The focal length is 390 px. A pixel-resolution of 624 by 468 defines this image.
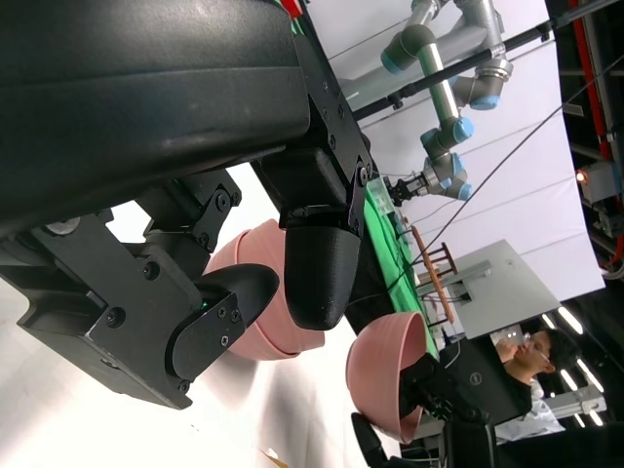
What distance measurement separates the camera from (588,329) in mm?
4490

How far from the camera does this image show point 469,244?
2730mm

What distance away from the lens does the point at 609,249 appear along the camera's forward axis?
4.282m

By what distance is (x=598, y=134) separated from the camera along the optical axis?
3998 mm

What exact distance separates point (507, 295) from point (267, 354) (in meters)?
1.714

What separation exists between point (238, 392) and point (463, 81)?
2.051 meters

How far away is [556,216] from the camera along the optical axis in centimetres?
262.4

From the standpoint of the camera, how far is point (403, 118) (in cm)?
232.6

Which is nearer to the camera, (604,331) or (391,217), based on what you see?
(391,217)

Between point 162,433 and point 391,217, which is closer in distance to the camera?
point 162,433

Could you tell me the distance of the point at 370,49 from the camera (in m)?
2.006

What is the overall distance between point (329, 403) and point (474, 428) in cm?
25.3

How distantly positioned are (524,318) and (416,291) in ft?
1.499

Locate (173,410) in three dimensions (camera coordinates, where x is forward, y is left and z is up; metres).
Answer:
(0.250, 0.094, -0.115)

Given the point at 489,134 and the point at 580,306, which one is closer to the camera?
the point at 489,134

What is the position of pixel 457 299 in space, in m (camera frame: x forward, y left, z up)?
(1.912, -0.696, -0.326)

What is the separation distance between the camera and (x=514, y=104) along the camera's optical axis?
233.2cm
